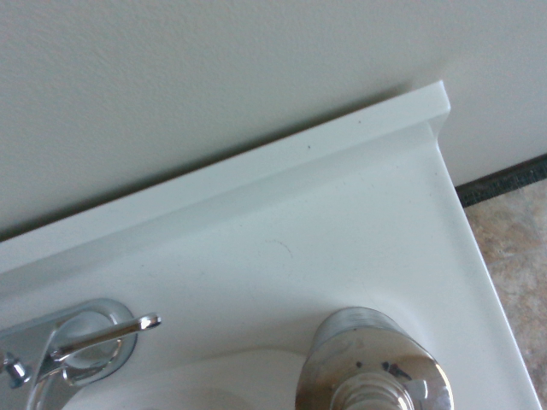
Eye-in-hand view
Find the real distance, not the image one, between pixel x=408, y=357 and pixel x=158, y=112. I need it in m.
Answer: Close to 0.145 m.
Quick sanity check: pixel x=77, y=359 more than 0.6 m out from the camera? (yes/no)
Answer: No.
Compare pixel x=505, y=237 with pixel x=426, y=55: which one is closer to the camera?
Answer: Pretty sure it's pixel x=426, y=55.
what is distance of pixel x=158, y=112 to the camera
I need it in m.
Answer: Around 0.223 m.
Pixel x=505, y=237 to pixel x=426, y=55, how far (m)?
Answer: It comes to 1.034 m.
